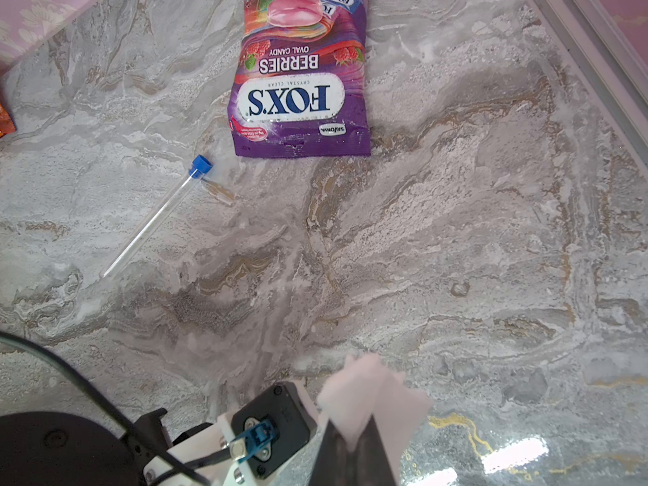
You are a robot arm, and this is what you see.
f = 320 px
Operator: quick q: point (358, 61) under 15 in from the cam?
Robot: yes
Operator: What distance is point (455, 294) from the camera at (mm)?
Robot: 242 mm
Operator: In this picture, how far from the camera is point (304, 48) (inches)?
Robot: 10.9 in
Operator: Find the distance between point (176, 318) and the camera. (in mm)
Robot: 321 mm
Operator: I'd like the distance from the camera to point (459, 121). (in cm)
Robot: 26.1 cm
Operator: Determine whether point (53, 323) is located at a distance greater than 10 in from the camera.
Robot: yes
